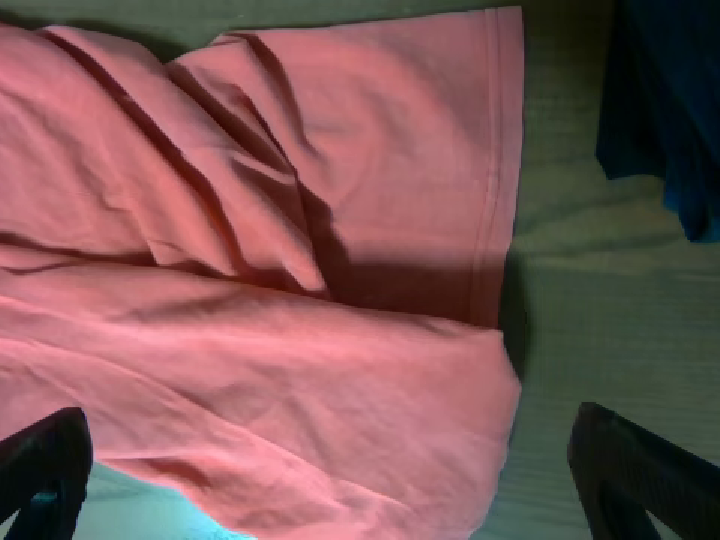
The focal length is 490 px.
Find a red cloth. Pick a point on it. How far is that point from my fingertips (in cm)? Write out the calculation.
Where the fingertips would meet: pixel (324, 446), depth ~ 9.5 cm
Red cloth: pixel (177, 246), depth ~ 29.4 cm
Ahead = object depth - fingertip depth = 29.4 - 9.5 = 19.9 cm
Right of the fingertips ~ -8.9 cm
Down from the fingertips ~ -4.8 cm
Total distance = sqrt(ahead**2 + right**2 + down**2) = sqrt(19.9**2 + (-8.9)**2 + (-4.8)**2) = 22.3 cm
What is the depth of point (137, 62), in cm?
27.9
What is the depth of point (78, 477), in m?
0.092
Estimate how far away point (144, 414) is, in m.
0.306
